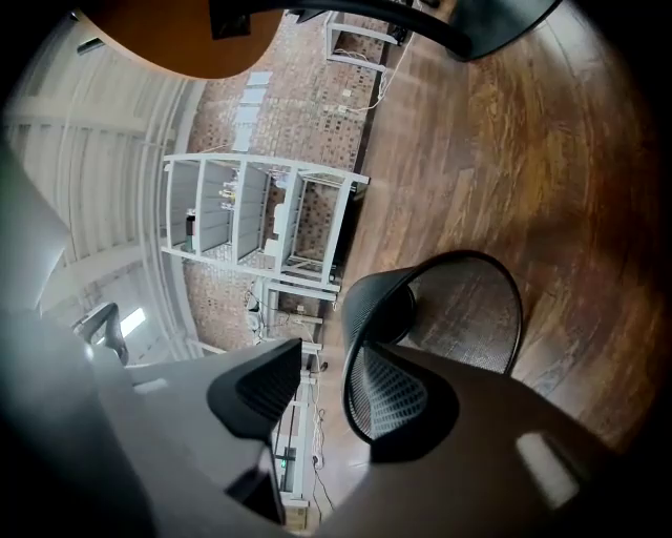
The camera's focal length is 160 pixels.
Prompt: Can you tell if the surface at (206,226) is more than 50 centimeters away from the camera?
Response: Yes.

